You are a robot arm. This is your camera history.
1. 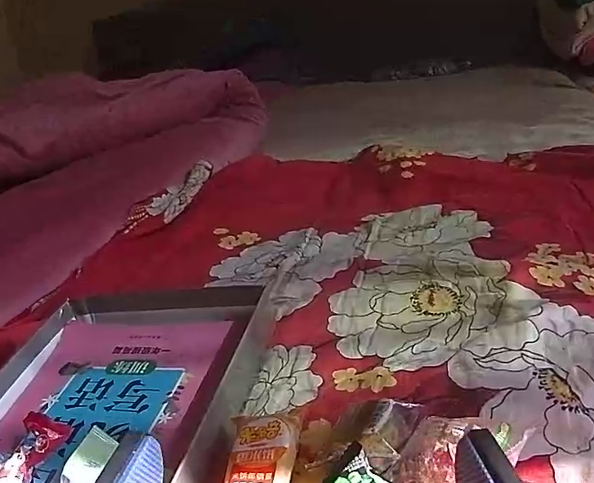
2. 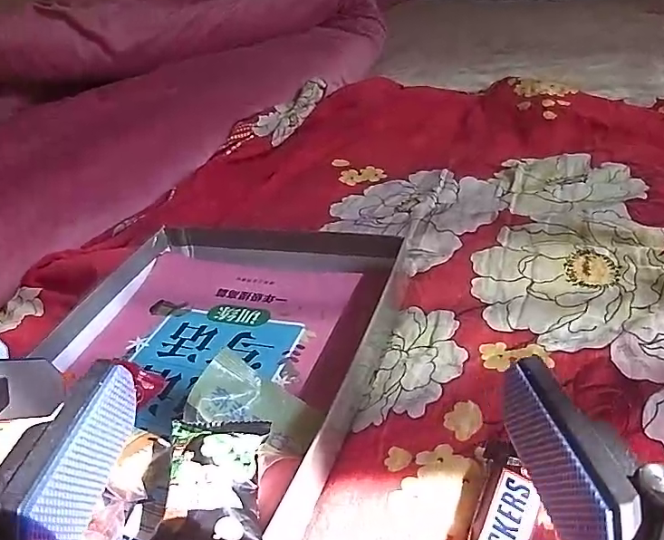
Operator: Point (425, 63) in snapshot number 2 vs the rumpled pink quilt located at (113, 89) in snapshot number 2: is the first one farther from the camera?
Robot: yes
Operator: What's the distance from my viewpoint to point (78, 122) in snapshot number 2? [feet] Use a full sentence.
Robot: From the look of it, point (78, 122) in snapshot number 2 is 2.2 feet from the camera.
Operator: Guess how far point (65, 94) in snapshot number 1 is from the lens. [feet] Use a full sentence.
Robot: Point (65, 94) in snapshot number 1 appears at a camera distance of 3.2 feet.
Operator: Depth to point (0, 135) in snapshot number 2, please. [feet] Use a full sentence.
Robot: The distance from the camera to point (0, 135) in snapshot number 2 is 2.0 feet.
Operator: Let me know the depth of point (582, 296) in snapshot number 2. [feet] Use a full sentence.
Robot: The camera sees point (582, 296) in snapshot number 2 at a depth of 1.1 feet.
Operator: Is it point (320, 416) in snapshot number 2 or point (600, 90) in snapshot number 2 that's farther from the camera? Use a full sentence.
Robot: Checking point (320, 416) in snapshot number 2 against point (600, 90) in snapshot number 2, the farther from the camera turns out to be point (600, 90) in snapshot number 2.
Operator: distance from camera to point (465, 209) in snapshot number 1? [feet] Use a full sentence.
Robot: The distance between the lens and point (465, 209) in snapshot number 1 is 1.8 feet.
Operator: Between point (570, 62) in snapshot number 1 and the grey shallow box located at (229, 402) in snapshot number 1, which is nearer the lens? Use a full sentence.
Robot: Comparing the grey shallow box located at (229, 402) in snapshot number 1 and point (570, 62) in snapshot number 1, the smaller distance from the camera belongs to the grey shallow box located at (229, 402) in snapshot number 1.
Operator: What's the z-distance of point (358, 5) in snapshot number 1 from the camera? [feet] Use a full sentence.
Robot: The camera's distance to point (358, 5) in snapshot number 1 comes out to 6.5 feet.
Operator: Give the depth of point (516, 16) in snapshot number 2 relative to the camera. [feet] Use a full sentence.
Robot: The estimated depth of point (516, 16) in snapshot number 2 from the camera is 4.2 feet.
